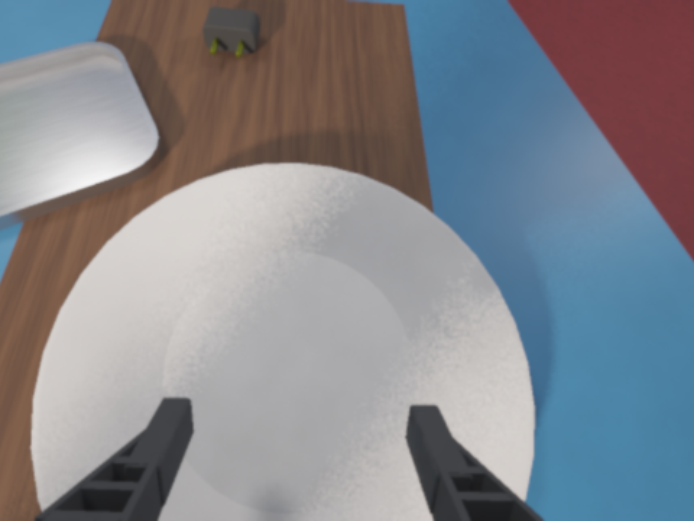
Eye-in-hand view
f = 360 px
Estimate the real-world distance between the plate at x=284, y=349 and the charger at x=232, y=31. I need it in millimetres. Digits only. 232
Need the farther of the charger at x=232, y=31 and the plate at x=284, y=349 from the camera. charger
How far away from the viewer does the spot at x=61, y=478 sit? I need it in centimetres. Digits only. 12.9
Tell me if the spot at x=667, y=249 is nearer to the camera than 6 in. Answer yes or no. No.
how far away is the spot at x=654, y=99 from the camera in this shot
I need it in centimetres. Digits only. 132.6
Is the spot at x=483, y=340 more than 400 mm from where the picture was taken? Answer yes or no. No.
